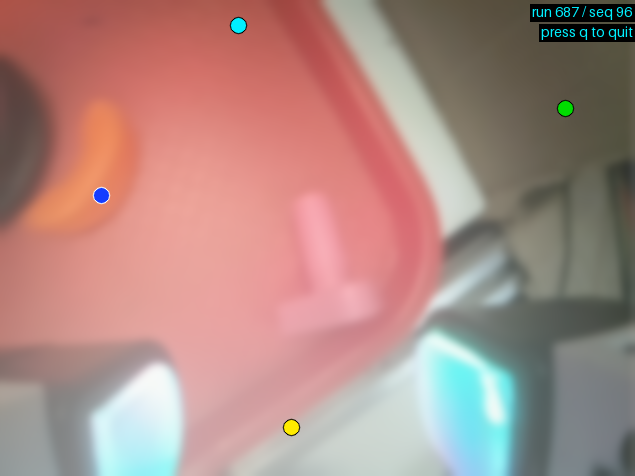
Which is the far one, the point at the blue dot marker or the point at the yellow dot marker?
The point at the yellow dot marker is further.
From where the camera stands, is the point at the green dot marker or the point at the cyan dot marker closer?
Looks like the point at the green dot marker.
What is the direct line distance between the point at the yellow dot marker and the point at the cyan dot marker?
Close to 19.5 centimeters.
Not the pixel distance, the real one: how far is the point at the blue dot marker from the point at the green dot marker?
roughly 19.4 centimeters
